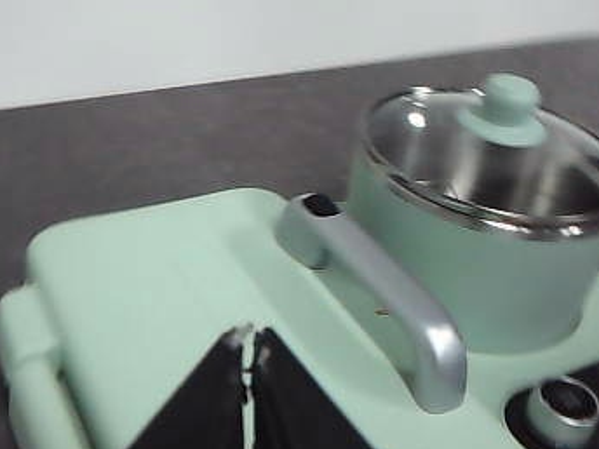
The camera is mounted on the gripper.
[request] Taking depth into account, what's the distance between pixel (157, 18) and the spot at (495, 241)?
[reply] Roughly 18.9 in.
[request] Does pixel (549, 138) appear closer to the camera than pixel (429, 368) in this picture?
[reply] No.
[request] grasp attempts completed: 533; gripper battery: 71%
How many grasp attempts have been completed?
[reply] 533 grasp attempts have been completed.
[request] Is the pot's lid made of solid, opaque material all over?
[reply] No, most of the lid is see-through.
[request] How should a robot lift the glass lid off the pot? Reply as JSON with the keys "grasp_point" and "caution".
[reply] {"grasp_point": "the round knob on top of the lid", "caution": "lift straight up and keep the glass level so it does not slip or knock the rim"}
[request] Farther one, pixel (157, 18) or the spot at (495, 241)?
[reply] I'd go with pixel (157, 18).
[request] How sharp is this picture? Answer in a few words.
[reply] Rather soft and slightly blurry.
